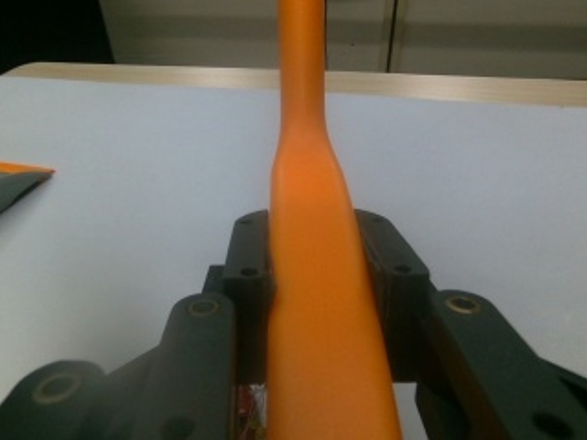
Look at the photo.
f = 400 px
please estimate depth for point x=485, y=231 Answer: ~204 mm.
How much deeper does point x=72, y=87 sit in the image than point x=461, y=224? Answer: ~164 mm.
Depth to point x=28, y=409, please. Answer: ~52 mm.
I'd like the distance from the camera to point x=46, y=347. Answer: ~161 mm.
Say the depth of point x=151, y=136. Answer: ~292 mm.
At what distance from the camera does point x=219, y=145 appear? Answer: ~279 mm.
